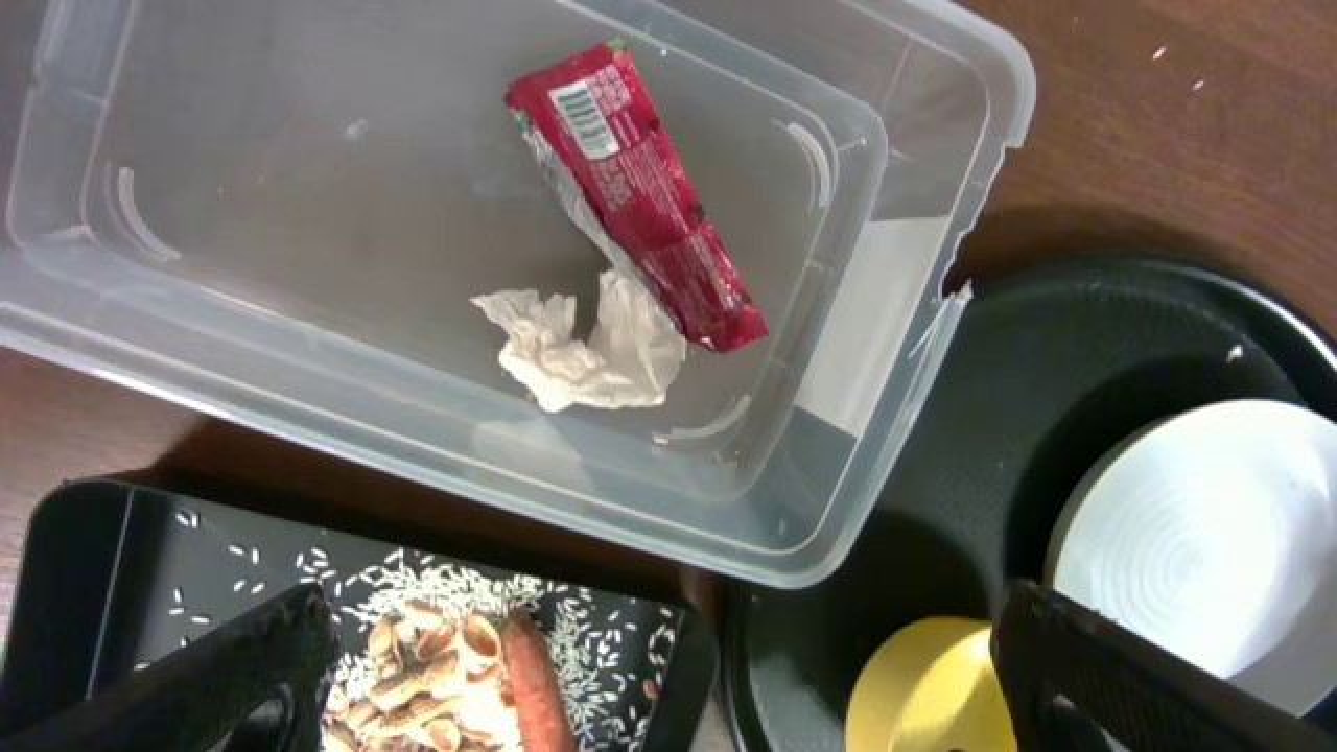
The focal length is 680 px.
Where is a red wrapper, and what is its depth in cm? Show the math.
Pixel: (581, 107)
Opposite edges: (560, 63), (702, 345)
Size in the image = sqrt((702 - 560)**2 + (345 - 63)**2) = 316 px
Physical size ~ 12.7 cm
Depth = focal length * physical size / size in the image = 680 * 12.7 / 316 = 27.3 cm
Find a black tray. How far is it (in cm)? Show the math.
Pixel: (1108, 343)
Opposite edges: (725, 641), (1255, 288)
Size in the image = sqrt((1255 - 725)**2 + (641 - 288)**2) = 637 px
Physical size ~ 30.9 cm
Depth = focal length * physical size / size in the image = 680 * 30.9 / 637 = 33.0 cm
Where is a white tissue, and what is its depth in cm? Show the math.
Pixel: (615, 372)
Opposite edges: (502, 363), (676, 329)
Size in the image = sqrt((676 - 502)**2 + (363 - 329)**2) = 177 px
Physical size ~ 7.3 cm
Depth = focal length * physical size / size in the image = 680 * 7.3 / 177 = 28.0 cm
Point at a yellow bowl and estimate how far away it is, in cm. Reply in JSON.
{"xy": [926, 702], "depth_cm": 29.2}
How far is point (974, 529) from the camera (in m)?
0.341
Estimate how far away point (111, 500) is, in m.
0.279
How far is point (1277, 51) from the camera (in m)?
0.330
